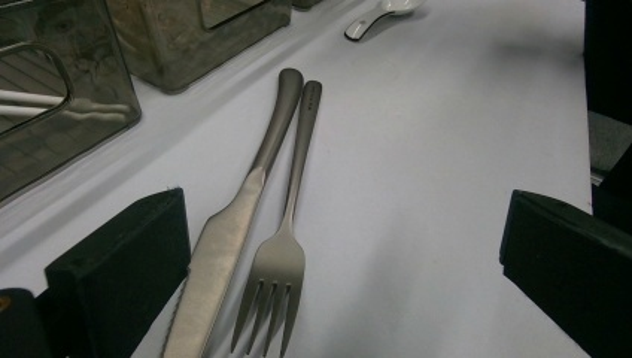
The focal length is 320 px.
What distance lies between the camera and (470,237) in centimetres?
17.2

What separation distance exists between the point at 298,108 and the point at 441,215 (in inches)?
4.57

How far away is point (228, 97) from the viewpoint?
0.223 metres

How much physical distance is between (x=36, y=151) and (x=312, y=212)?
13.6cm

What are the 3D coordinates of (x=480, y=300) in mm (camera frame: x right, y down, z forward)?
(77, 57, 150)

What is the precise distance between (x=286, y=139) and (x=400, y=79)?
0.120 metres

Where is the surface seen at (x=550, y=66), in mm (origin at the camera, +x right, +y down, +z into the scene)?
(228, -109, 311)

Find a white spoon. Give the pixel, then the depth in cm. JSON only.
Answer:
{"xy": [376, 17], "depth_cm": 30.7}

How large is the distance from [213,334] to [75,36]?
0.144m

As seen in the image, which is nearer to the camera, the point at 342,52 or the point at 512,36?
the point at 342,52

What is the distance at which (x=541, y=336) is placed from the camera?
14.3 centimetres

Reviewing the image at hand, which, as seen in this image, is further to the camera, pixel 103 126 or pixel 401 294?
pixel 103 126

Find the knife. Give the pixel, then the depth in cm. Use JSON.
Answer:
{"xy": [231, 246], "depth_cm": 15.0}

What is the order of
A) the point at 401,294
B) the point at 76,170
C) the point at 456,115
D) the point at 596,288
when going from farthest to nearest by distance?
1. the point at 456,115
2. the point at 76,170
3. the point at 401,294
4. the point at 596,288

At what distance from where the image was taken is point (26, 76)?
0.205 metres

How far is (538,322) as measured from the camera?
146 millimetres

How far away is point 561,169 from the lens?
21.6cm

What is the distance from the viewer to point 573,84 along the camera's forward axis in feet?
0.964

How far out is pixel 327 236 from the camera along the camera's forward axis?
162 mm
